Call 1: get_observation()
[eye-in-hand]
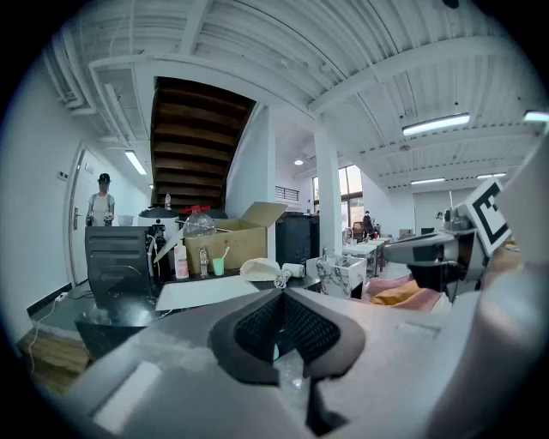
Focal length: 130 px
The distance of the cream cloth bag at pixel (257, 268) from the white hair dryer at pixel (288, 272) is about 0.17 metres.
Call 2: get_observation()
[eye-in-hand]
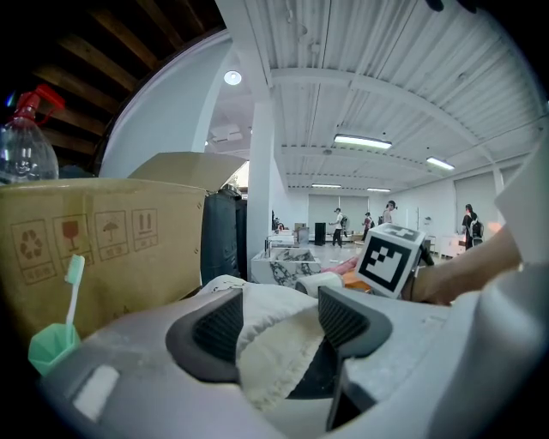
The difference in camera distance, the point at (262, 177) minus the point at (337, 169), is -2.33 metres.
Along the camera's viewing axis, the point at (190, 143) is 0.51 metres out.
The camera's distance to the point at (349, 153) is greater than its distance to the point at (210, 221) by 1.74 metres.
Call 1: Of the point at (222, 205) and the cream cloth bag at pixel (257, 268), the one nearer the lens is the cream cloth bag at pixel (257, 268).
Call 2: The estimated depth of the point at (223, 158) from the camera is 0.48 metres.
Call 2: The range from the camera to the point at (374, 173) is 3.41 metres.
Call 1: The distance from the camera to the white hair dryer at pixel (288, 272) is 0.65 metres.
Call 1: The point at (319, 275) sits 1.11 metres from the camera.
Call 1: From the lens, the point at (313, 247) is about 1.86 metres away.
